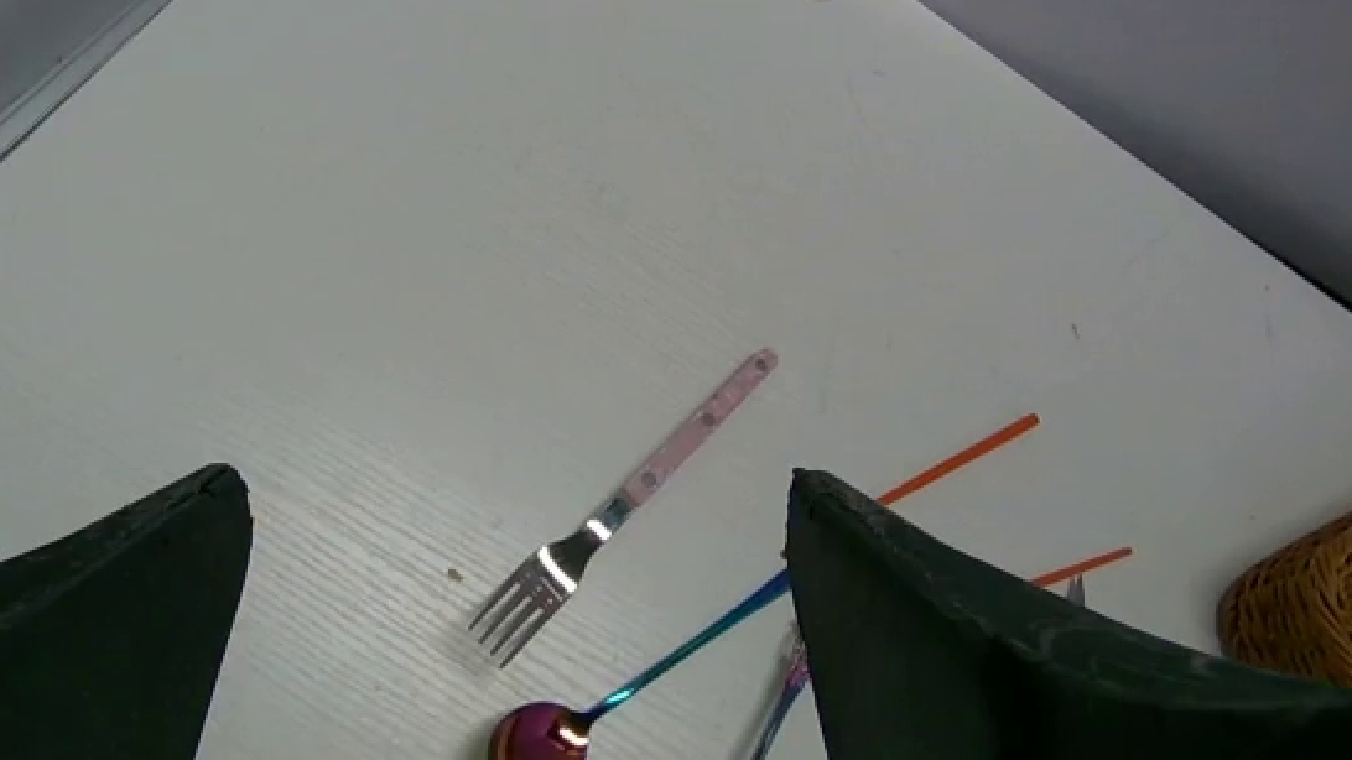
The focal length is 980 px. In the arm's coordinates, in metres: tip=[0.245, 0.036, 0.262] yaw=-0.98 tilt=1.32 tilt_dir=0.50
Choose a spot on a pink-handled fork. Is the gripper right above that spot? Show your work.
Pink-handled fork: at (630, 508)
Spot straight below the gripper: (299, 680)
Offset right in the picture ≈ 0.138 m
Offset up in the picture ≈ 0.081 m
Picture right, in the arm's axes = (cos(yaw), sin(yaw)) = (cos(-0.98), sin(-0.98)) = (0.557, -0.830)
Picture up, in the arm's axes = (-sin(yaw), cos(yaw)) = (0.830, 0.557)
Move = offset right * picture right + offset up * picture up = 0.138 * (0.557, -0.830) + 0.081 * (0.830, 0.557) = (0.144, -0.069) m
New position = tip + move = (0.245, 0.036) + (0.144, -0.069) = (0.389, -0.033) m
Distance to move = sqrt(0.144^2 + (-0.069)^2) = 0.160 m
Lined up (within 0.02 m)? 0.160 >= 0.02, so no
